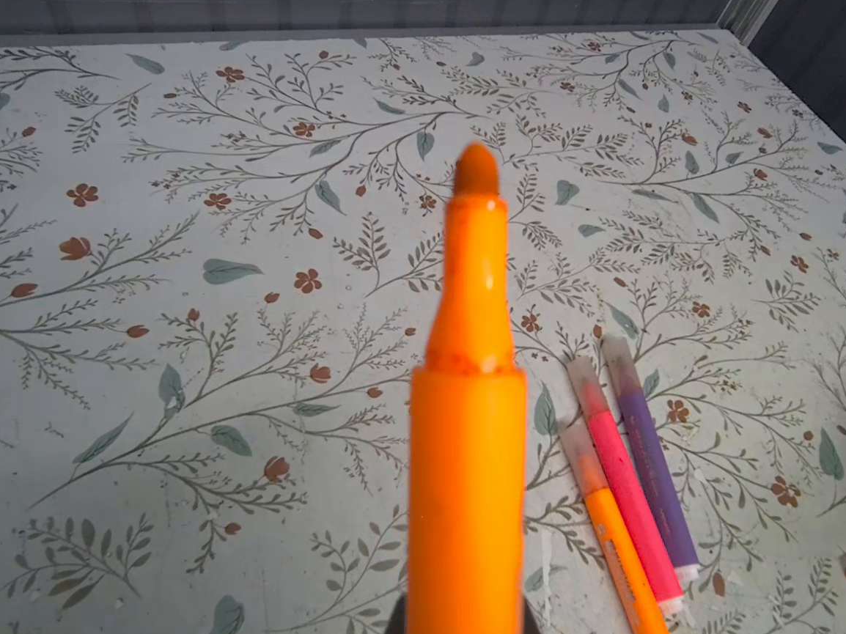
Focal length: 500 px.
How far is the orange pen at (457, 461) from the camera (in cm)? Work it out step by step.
True span ≈ 1.3 cm
Edges: (411, 461), (524, 463)
Apparent span = √((524 − 411)² + (463 − 461)²) = 113 px
Distance from the camera = focal length × true span ÷ apparent span = 500 × 1.3 ÷ 113 = 5.8 cm
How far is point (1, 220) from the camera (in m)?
0.277
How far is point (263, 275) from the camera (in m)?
0.296
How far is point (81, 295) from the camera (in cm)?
26.5
